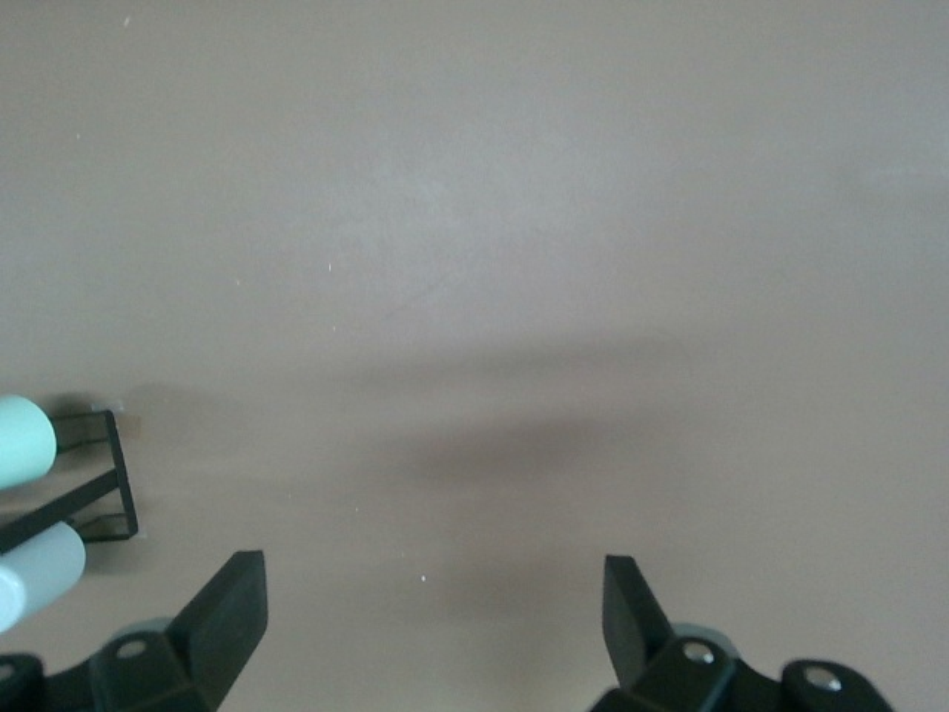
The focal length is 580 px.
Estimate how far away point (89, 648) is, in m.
0.591
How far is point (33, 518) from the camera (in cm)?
45.2
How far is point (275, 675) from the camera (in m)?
0.599
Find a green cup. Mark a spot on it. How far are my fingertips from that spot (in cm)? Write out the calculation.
Where the fingertips would meet: at (440, 567), depth ≈ 16.4 cm
Green cup: at (22, 441), depth ≈ 45.8 cm
Ahead = object depth - fingertip depth = 45.8 - 16.4 = 29.4 cm
Right of the fingertips ≈ -35.6 cm
Down from the fingertips ≈ 0.7 cm
Straight-line distance = sqrt(ahead^2 + right^2 + down^2) = sqrt(29.4^2 + (-35.6)^2 + 0.7^2) = 46.2 cm
